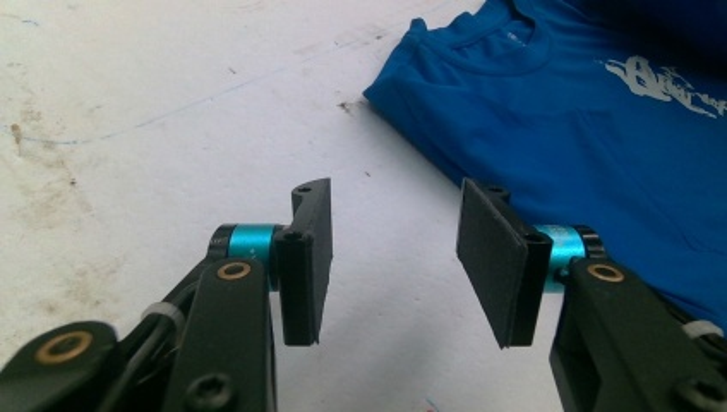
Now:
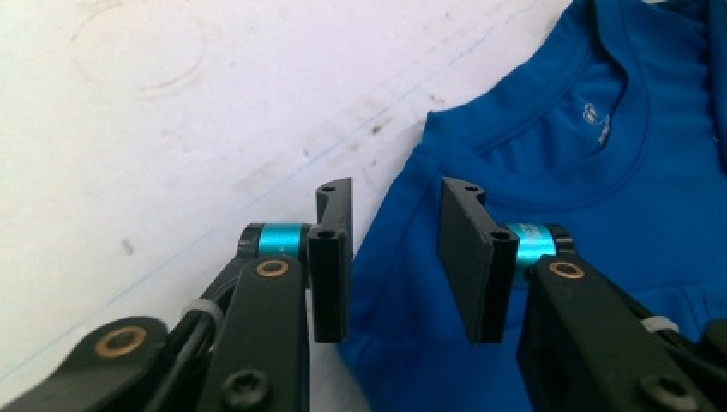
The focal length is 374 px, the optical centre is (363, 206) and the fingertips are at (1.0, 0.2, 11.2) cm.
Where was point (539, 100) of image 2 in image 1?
[480, 29]
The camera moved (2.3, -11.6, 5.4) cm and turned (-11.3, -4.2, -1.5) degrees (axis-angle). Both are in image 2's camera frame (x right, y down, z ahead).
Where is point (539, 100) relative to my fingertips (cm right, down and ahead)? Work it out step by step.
In image 1: (480, 29)
Lens distortion: small
Corrected for the turn = (480, 29) rotated by (11.3, 4.2, 1.5) degrees = (535, -75)
Parallax in y = -75 − 100 = -175 px
Pixels from centre = -75 − 206 = -281 px
Depth = (focal length × move down − pixels from centre × move ahead) ÷ parallax = (374 × (-11.6) − (-281) × 5.4) ÷ (-175) = (-4338.4 − (-1517.4)) ÷ (-175) = -2821 ÷ (-175) = 16.1 cm
Right of the camera = (x − centre x) × depth ÷ focal length = (539 − 363) × 16.1 ÷ 374 = 7.6 cm
Down from the camera = (y − centre y) × depth ÷ focal length = (100 − 206) × 16.1 ÷ 374 = -4.6 cm
From the fingertips = (right, down, depth) − fingertips = (7.6, -4.6, 16.1) − (1.0, 0.2, 11.2) = (6.6, -4.8, 4.9) cm
Would closing now pinch that exact spot? no
